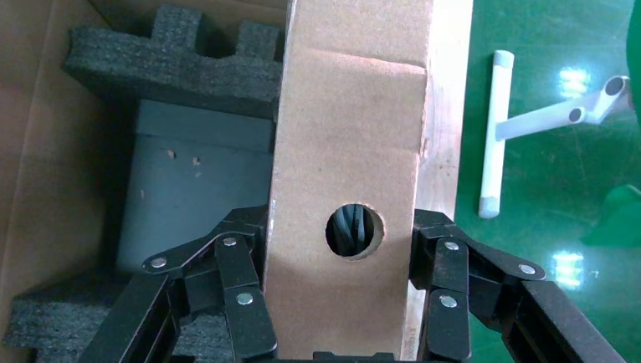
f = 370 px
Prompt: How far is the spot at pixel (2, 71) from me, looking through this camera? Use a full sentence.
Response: Along the camera's viewing axis, the spot at pixel (2, 71) is 27.6 centimeters out.

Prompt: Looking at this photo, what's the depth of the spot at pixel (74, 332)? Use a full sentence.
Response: From the lens, the spot at pixel (74, 332) is about 33.4 centimeters away.

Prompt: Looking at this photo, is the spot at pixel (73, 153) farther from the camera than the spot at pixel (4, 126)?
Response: yes

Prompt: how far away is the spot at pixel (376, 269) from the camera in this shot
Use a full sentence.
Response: Measured from the camera, the spot at pixel (376, 269) is 12.4 centimeters away.

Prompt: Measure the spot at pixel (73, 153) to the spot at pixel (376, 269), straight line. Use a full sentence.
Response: Going straight from the spot at pixel (73, 153) to the spot at pixel (376, 269) covers 37.1 centimeters.

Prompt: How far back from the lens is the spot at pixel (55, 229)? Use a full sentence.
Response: The spot at pixel (55, 229) lies at roughly 35.5 centimeters from the camera.

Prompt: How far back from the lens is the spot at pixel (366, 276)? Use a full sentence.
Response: From the lens, the spot at pixel (366, 276) is about 12.4 centimeters away.

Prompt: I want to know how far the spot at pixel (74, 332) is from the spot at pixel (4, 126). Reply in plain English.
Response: Straight-line distance, the spot at pixel (74, 332) to the spot at pixel (4, 126): 19.3 centimeters.

